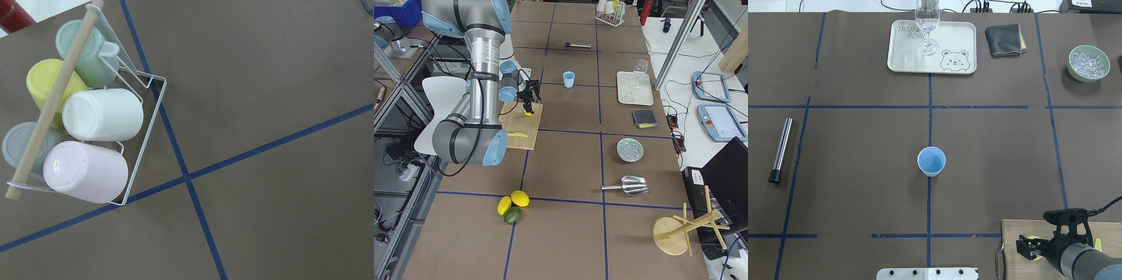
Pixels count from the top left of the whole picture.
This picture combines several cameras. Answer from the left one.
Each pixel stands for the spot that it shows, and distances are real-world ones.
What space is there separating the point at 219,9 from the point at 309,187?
354 mm

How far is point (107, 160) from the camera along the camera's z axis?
13.21 inches

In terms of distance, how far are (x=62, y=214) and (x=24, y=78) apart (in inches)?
10.83

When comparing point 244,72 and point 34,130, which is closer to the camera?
point 34,130

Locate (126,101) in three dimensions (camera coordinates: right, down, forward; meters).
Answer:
(-0.080, -0.052, 0.358)

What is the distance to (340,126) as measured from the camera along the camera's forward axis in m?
0.44

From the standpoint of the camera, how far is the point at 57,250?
0.44m

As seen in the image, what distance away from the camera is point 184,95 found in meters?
0.48

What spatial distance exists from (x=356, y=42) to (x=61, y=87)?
1.554 feet

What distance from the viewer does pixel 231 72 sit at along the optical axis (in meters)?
0.48

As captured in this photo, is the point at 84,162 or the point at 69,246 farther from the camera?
the point at 69,246

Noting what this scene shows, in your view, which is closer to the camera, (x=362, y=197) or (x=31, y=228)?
(x=362, y=197)

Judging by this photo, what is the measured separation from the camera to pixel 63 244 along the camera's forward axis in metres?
0.45

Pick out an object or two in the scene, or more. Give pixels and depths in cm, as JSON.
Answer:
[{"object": "cup rack", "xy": [151, 129], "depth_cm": 46.9}]

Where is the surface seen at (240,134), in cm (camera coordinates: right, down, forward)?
(8.9, -1.2, 45.2)

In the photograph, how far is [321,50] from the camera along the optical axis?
0.47 meters

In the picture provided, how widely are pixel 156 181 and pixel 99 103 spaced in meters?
0.18

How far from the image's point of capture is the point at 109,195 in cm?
34.9
